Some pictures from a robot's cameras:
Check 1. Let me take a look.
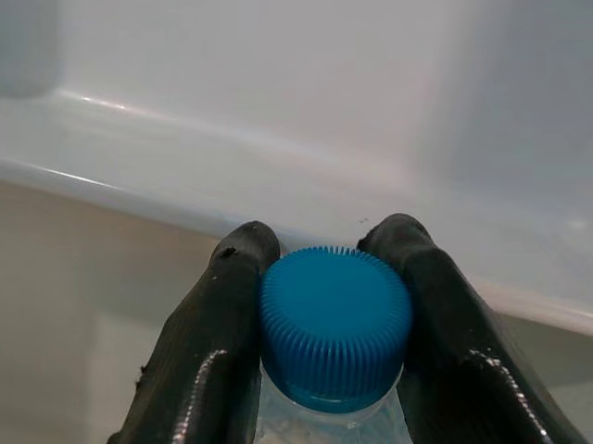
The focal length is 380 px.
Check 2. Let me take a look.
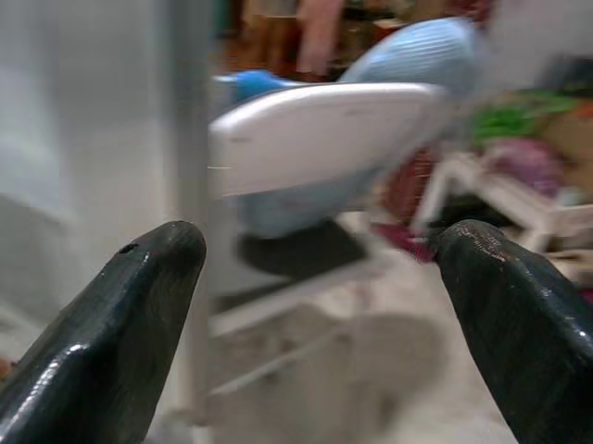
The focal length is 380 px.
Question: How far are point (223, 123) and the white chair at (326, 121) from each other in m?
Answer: 0.125

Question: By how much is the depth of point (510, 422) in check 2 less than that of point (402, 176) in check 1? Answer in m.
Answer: 0.092

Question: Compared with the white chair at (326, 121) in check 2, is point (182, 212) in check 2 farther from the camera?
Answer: no

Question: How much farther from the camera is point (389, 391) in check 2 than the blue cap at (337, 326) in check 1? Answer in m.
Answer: 0.808

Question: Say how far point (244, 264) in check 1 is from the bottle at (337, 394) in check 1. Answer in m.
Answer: 0.030

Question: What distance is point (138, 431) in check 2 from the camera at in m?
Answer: 0.067

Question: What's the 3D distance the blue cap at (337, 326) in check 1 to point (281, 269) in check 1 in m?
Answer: 0.016

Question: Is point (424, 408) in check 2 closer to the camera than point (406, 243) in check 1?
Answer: no

